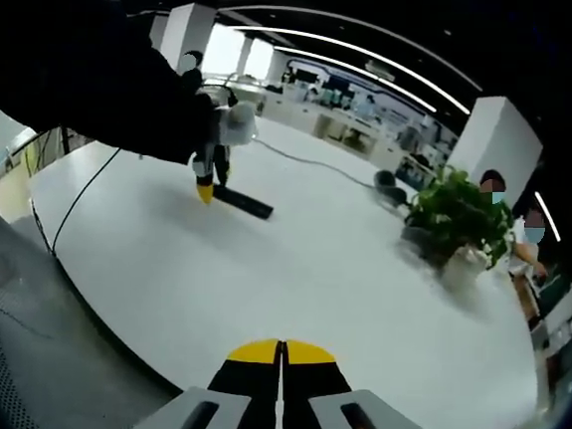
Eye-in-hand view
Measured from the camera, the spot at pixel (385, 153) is 239 cm away.
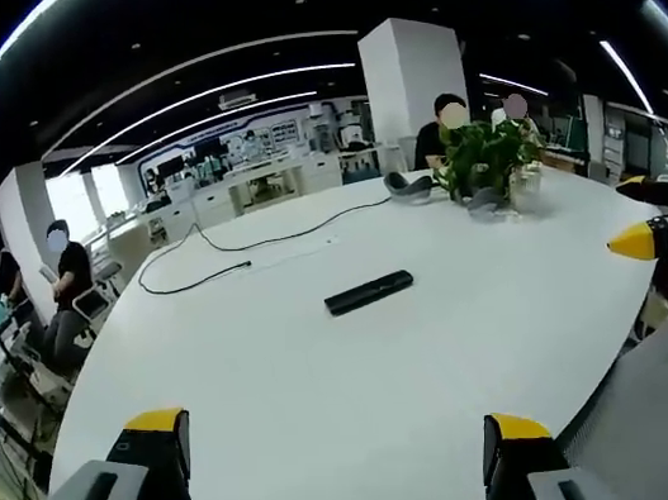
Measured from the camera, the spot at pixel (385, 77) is 284 cm away.
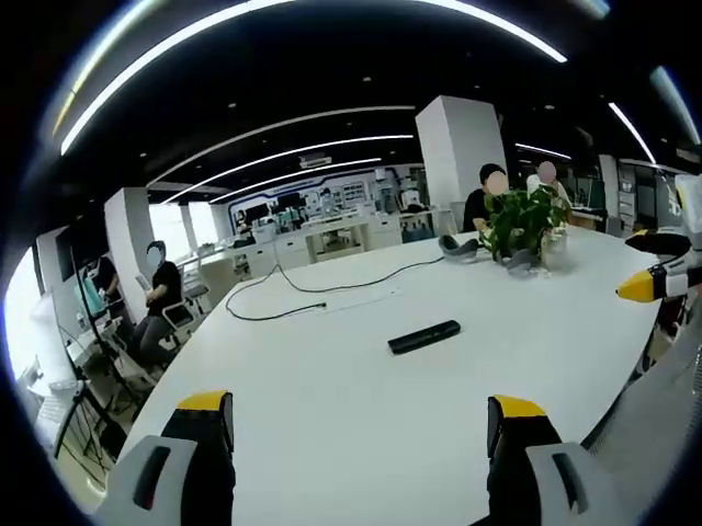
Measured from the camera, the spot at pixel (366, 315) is 57 cm away.
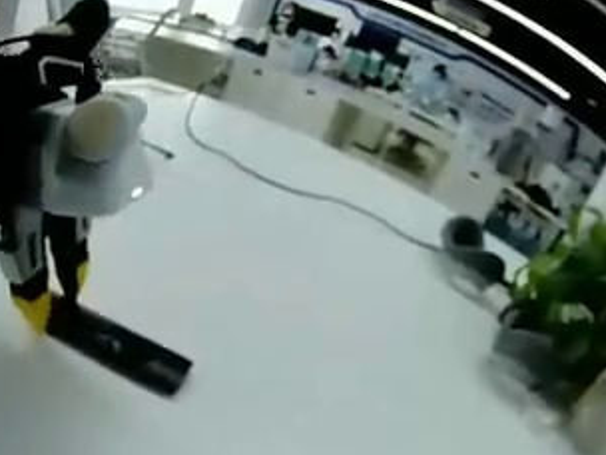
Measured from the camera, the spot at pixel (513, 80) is 464 cm away.
